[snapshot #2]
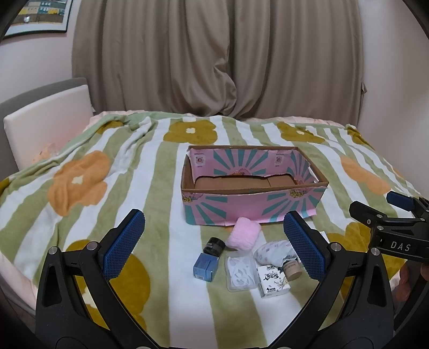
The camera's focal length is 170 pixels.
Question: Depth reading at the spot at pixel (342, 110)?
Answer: 1.000 m

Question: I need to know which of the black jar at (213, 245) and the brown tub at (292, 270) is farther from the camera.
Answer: the black jar

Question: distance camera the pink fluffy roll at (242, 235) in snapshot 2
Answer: 0.288 m

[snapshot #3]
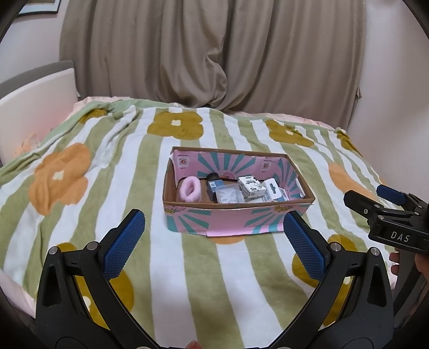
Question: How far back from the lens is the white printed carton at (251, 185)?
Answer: 0.375 m

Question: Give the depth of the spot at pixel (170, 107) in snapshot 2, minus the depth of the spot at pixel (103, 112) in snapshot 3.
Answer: 0.429 m

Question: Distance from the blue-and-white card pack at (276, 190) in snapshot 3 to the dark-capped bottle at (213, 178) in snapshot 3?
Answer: 0.163 m

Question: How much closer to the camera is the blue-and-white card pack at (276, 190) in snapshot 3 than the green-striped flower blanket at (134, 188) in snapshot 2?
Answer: 0.068 m

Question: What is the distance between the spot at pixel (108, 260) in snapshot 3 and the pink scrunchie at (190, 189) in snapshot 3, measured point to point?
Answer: 0.309 m

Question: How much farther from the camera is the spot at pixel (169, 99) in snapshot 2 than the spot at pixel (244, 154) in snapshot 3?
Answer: 0.585 m

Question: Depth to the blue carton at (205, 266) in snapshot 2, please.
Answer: 0.240 m

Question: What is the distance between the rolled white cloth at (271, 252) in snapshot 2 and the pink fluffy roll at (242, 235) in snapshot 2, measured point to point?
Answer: 0.064 m

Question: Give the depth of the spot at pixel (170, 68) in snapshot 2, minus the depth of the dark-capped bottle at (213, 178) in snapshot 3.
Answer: 0.426 m

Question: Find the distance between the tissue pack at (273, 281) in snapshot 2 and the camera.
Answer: 0.212 m

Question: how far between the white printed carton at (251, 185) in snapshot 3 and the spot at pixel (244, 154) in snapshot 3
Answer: 0.089 m

